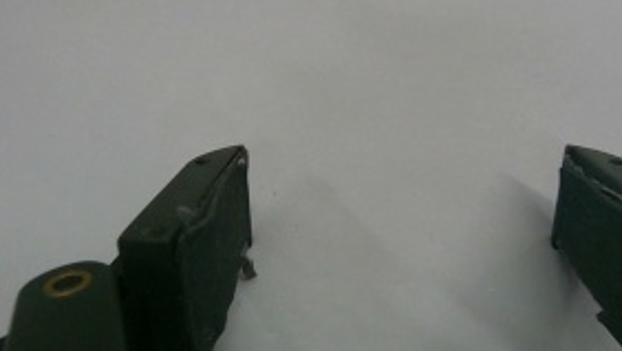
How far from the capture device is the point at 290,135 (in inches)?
4.93

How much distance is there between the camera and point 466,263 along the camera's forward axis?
0.107 metres

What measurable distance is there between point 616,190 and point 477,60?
0.068 metres

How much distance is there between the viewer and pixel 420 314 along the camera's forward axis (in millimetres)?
104

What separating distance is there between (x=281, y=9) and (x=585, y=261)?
10.8cm

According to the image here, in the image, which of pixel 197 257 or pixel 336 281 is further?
pixel 336 281

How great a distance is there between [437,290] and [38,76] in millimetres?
121

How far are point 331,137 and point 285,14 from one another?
4.5 cm

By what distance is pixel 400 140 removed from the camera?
12.2 centimetres

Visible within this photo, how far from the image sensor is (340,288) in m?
0.108

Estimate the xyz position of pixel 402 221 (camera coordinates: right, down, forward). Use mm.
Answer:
(22, 11, 113)

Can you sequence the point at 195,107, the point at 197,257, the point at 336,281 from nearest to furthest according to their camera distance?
1. the point at 197,257
2. the point at 336,281
3. the point at 195,107

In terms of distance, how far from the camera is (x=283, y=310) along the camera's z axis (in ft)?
0.351

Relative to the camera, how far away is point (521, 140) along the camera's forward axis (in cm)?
11.9

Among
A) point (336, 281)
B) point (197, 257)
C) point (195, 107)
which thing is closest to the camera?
point (197, 257)

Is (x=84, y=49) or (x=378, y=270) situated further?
(x=84, y=49)

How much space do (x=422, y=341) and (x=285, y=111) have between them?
0.217ft

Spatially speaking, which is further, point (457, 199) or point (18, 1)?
point (18, 1)

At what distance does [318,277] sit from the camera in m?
0.109

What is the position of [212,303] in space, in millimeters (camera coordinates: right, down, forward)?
(-14, 19, 73)

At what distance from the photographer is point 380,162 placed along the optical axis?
0.120 metres

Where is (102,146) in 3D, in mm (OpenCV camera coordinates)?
(-52, -8, 128)
